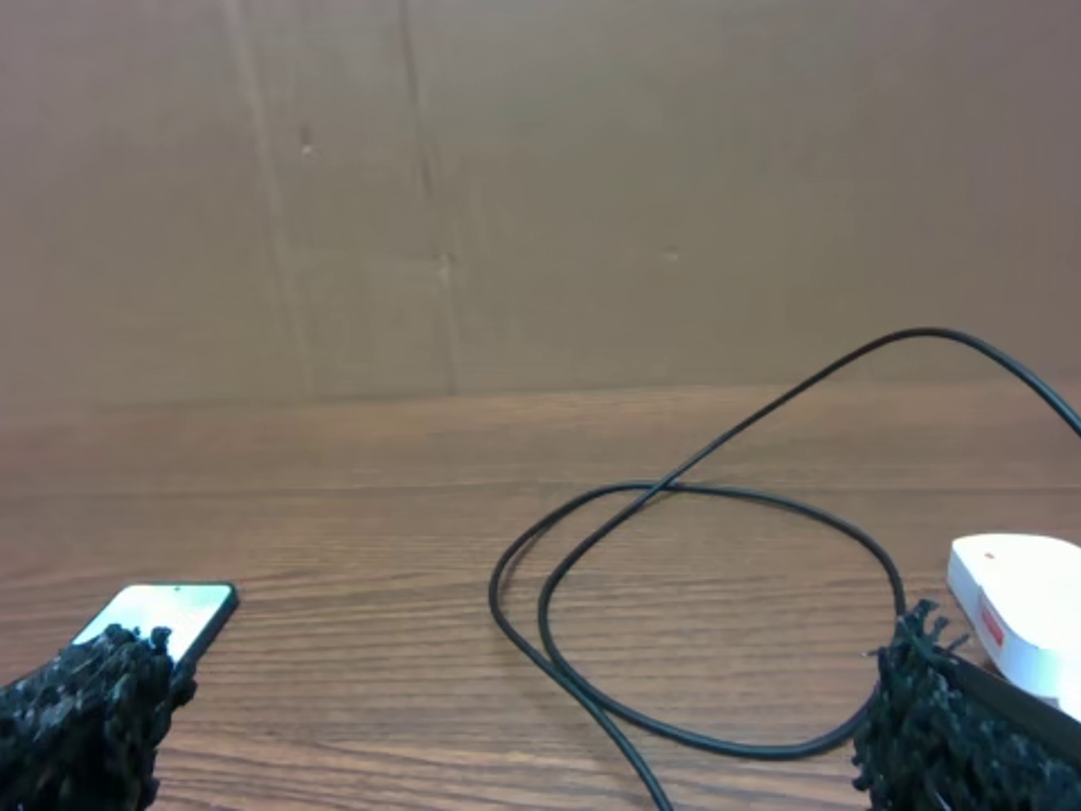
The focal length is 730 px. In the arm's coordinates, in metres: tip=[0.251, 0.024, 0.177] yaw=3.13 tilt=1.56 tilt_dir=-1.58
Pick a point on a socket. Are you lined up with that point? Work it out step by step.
Socket: at (1041, 591)
Where the gripper would land if it went straight down: below the image
Offset right in the image ≈ 0.185 m
Offset up in the image ≈ 0.154 m
Image right, in the arm's axes = (cos(yaw), sin(yaw)) = (cos(3.13), sin(3.13)) = (-1.000, 0.012)
Image up, in the arm's axes = (-sin(yaw), cos(yaw)) = (-0.012, -1.000)
Move = offset right * image right + offset up * image up = 0.185 * (-1.000, 0.012) + 0.154 * (-0.012, -1.000) = (-0.187, -0.152) m
Goal = tip + move = (0.251, 0.024) + (-0.187, -0.152) = (0.064, -0.128) m
Distance to move = sqrt((-0.187)^2 + (-0.152)^2) = 0.241 m
Lined up (within 0.02 m)? 0.241 >= 0.02, so no
